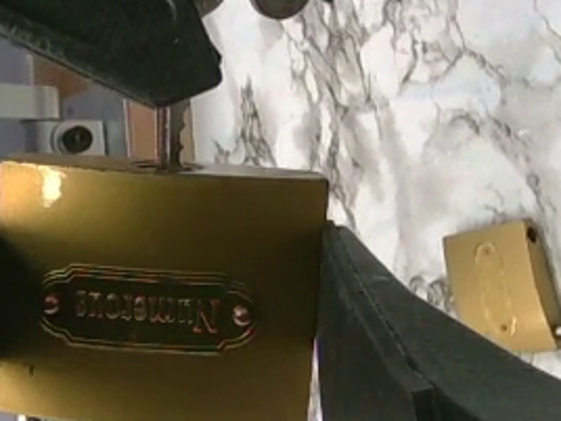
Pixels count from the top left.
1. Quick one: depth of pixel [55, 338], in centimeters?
Close to 13.6 cm.
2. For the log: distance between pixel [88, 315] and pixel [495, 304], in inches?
Looks like 13.4 in.
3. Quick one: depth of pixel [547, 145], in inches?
Looks like 17.1 in.
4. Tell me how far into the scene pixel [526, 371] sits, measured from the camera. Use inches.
Depth: 3.5 in.
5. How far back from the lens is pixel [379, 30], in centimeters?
About 50.4 cm from the camera.
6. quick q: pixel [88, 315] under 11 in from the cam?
Yes
